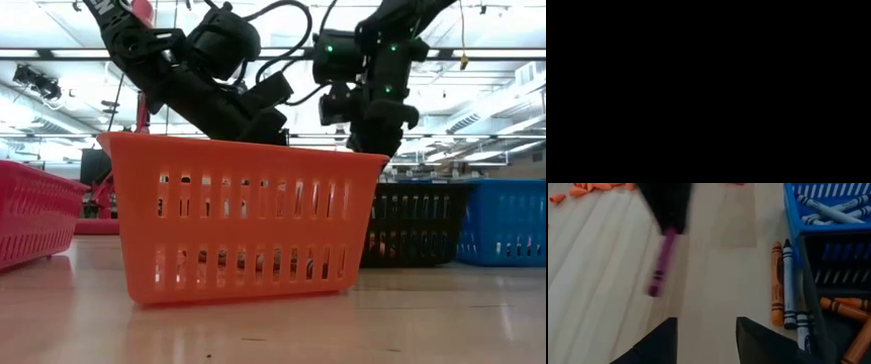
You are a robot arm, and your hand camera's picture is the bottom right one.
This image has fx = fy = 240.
tool tip to the orange crayon seen at (776, 282): 108 mm
